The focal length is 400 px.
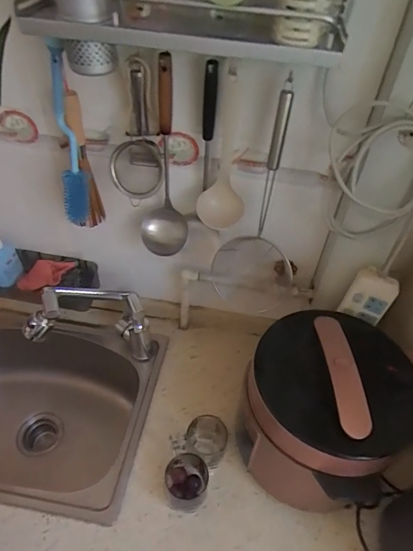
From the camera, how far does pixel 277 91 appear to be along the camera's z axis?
0.587 meters

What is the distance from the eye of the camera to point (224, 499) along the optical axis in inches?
28.42

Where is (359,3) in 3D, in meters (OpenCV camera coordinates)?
(0.192, -0.341, 0.497)

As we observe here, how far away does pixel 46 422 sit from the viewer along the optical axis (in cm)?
100.3

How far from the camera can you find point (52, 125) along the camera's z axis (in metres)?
0.722

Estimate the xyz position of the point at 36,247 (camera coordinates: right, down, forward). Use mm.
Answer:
(-387, -63, 900)

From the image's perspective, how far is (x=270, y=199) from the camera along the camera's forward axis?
706mm

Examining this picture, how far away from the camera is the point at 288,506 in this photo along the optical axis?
716 mm

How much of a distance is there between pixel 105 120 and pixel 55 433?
2.526 feet

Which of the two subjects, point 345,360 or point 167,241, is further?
point 167,241

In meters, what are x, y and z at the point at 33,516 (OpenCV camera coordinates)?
(-0.297, 0.412, 0.679)

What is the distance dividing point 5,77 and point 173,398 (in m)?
0.682

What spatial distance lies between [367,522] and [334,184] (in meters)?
0.608

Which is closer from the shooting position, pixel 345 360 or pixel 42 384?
pixel 345 360

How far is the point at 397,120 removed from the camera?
1.788 feet

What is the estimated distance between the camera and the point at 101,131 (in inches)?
27.28

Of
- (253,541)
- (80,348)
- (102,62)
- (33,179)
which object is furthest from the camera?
(80,348)

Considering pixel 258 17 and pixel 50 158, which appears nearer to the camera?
pixel 258 17

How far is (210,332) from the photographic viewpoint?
95.7cm

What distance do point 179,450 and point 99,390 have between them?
39.9 cm

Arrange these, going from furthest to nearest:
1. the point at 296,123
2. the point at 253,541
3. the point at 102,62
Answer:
the point at 253,541
the point at 296,123
the point at 102,62

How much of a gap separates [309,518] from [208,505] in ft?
0.589

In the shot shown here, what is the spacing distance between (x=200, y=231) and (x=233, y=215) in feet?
0.257
